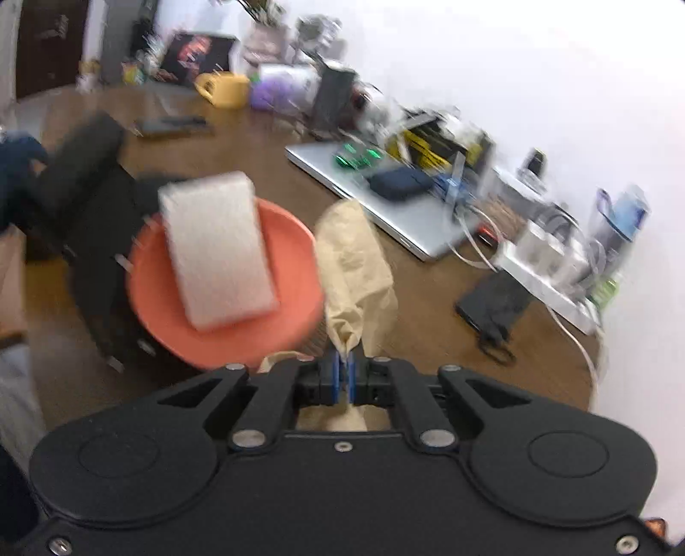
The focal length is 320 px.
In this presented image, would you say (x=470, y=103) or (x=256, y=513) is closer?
(x=256, y=513)

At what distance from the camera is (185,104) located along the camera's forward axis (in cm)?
65.0

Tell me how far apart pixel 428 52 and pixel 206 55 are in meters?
0.651

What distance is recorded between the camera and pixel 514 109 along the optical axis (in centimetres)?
52.5

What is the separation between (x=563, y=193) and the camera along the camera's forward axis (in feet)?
1.714

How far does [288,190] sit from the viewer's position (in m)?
0.465

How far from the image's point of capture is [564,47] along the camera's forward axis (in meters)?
0.387

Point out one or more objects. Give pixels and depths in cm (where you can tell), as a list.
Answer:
- silver laptop (385, 214): 46.9 cm
- yellow mug (227, 90): 67.3 cm
- beige cloth (355, 265)

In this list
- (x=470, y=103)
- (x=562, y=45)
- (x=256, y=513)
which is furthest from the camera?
(x=470, y=103)

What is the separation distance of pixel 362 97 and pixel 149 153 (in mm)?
508

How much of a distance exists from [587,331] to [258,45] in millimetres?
1149

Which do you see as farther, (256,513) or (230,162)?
(230,162)

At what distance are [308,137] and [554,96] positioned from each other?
1.770 ft

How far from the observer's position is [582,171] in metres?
0.476

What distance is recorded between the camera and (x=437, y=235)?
0.472 meters

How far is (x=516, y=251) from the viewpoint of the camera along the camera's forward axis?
478 mm

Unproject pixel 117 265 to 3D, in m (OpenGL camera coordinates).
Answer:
(-0.156, 0.009, -0.178)

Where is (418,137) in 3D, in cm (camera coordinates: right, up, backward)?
(15.2, 29.7, -61.2)
